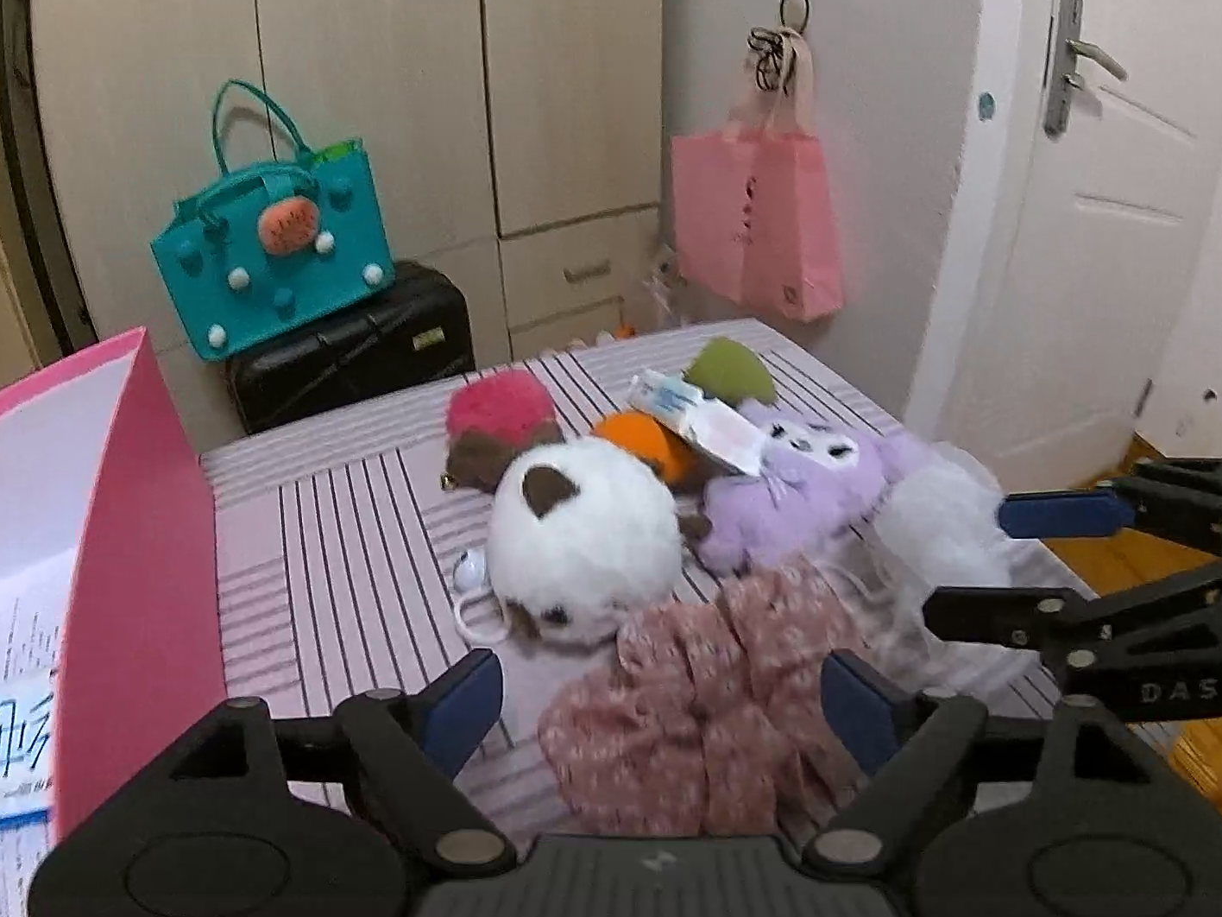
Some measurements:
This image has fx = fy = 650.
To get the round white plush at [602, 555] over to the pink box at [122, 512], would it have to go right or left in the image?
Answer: Left.
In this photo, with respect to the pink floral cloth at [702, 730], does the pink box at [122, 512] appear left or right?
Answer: Left.
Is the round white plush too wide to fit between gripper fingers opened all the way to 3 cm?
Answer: Yes.
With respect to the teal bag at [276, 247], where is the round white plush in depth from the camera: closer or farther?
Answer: Closer.
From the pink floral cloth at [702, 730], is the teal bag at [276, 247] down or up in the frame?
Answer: Up.
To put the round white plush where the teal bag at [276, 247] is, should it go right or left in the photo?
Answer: Left.
